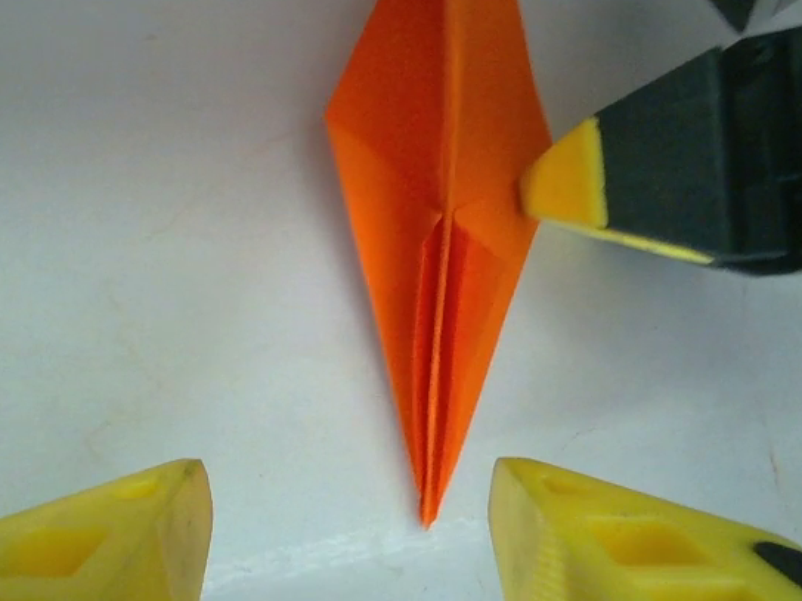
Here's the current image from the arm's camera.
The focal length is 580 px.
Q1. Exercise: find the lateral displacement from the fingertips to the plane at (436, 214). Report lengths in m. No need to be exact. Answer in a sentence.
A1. Centering the tool tip on the plane at (436, 214) calls for a sideways translation of 0.03 m right.

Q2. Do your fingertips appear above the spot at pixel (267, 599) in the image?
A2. Yes.

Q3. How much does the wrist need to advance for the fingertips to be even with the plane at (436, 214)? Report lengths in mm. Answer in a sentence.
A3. Projected onto the approach axis, the distance from the fingertips to the plane at (436, 214) comes to 112 mm.

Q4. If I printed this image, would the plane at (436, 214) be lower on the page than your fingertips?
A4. No.

